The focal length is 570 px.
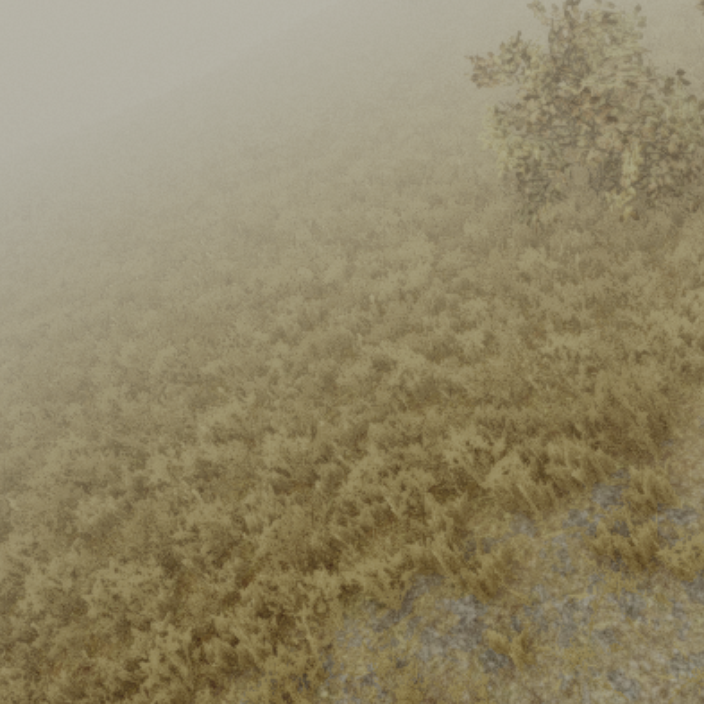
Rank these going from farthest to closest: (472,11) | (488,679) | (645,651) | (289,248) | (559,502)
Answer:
1. (472,11)
2. (289,248)
3. (559,502)
4. (488,679)
5. (645,651)

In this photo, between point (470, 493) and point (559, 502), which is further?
point (470, 493)

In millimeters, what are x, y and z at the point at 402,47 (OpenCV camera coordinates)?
(1853, -11297, 20136)

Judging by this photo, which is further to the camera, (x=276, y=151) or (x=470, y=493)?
(x=276, y=151)

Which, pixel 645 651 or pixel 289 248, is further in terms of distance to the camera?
pixel 289 248

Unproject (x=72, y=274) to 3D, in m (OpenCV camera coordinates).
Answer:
(-7.60, -2.16, 15.48)

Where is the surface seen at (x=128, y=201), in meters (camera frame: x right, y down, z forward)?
(-7.63, -5.20, 19.14)

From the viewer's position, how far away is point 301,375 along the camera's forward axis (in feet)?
26.5

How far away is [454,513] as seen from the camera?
17.8ft

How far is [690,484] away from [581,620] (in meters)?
1.45

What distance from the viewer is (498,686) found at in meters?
4.30

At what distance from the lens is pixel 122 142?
96.3ft

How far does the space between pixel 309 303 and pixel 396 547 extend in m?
5.12

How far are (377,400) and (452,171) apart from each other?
579cm

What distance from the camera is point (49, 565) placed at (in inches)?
275

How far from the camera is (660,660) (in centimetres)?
402

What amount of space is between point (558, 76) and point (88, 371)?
359 inches

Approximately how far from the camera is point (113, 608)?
6.27m

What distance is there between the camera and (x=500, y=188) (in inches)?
342

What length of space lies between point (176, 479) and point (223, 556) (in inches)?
63.1

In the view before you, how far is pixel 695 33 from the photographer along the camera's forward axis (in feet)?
36.8

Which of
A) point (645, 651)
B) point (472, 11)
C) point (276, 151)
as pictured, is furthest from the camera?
point (472, 11)

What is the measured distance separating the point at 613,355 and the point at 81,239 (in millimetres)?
17470
